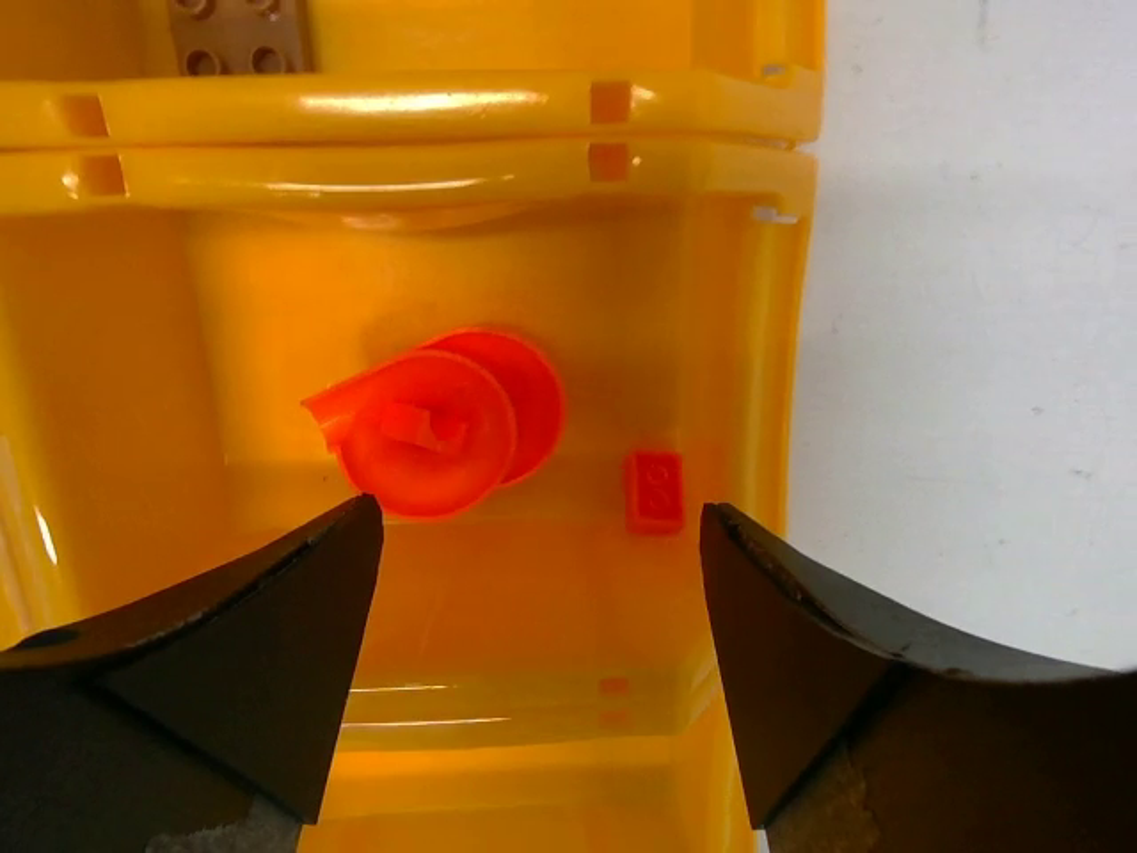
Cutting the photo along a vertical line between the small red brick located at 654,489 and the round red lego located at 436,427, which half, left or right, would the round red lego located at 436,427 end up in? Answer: Left.
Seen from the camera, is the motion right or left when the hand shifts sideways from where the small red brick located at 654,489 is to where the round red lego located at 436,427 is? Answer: Left.
